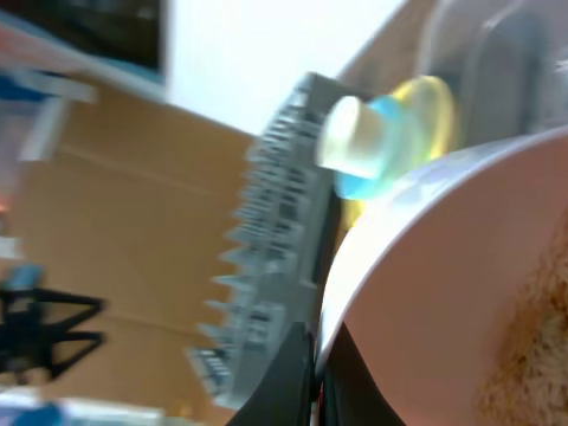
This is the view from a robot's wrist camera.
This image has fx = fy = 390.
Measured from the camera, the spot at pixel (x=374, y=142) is 35.5 centimetres away.
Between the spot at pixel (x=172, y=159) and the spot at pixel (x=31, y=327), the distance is 74.8 centimetres.
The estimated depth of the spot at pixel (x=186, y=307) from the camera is 107.5 centimetres.
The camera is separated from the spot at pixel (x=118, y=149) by 110.4 centimetres.
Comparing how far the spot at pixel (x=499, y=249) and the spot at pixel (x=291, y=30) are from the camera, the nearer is the spot at pixel (x=499, y=249).
